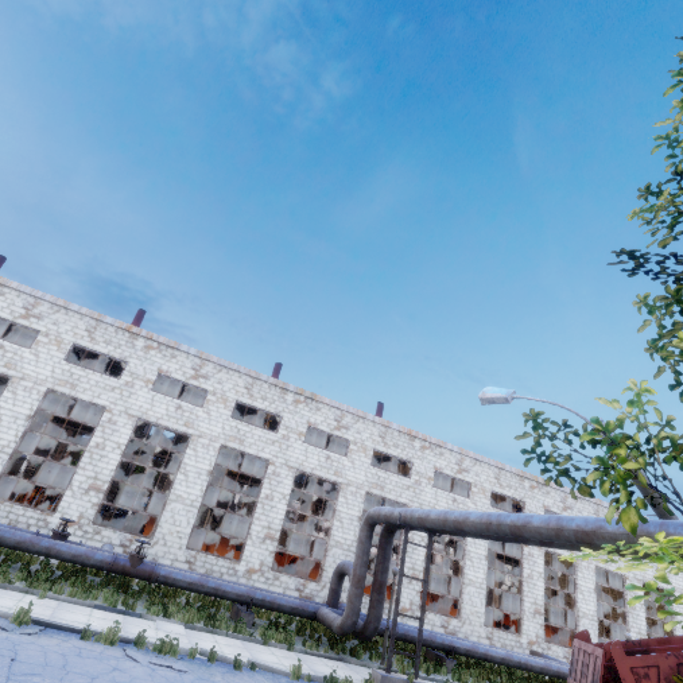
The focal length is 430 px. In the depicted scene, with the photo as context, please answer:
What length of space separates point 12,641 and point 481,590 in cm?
2512

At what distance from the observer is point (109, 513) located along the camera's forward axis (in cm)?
3534

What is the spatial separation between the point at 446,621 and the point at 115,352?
2380cm

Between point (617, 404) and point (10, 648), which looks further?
point (10, 648)

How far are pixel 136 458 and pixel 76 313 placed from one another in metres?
20.6

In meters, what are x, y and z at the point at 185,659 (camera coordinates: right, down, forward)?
(-4.20, 8.44, 11.71)

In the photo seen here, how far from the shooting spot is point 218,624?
610 inches

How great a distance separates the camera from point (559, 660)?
2589cm

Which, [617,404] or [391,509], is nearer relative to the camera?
[617,404]

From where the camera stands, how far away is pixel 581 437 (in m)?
4.04

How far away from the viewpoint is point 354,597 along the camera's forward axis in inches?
665

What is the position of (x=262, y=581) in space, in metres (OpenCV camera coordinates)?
(-4.10, 12.06, 22.22)

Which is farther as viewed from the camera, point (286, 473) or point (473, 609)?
point (473, 609)

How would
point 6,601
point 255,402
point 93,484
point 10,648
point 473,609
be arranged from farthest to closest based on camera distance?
point 473,609 > point 255,402 > point 93,484 > point 6,601 > point 10,648

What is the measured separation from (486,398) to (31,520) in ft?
66.1

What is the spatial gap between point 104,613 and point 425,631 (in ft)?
48.8

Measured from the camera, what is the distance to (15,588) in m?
13.1

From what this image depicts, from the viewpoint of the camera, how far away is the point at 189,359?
23902mm

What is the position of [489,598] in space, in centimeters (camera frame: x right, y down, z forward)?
(1533, 2697, 4803)

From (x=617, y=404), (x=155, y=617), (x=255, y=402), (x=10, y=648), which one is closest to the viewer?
(x=617, y=404)

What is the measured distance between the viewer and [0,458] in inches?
746

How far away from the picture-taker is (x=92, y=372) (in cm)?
2158

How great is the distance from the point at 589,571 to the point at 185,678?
30124 millimetres
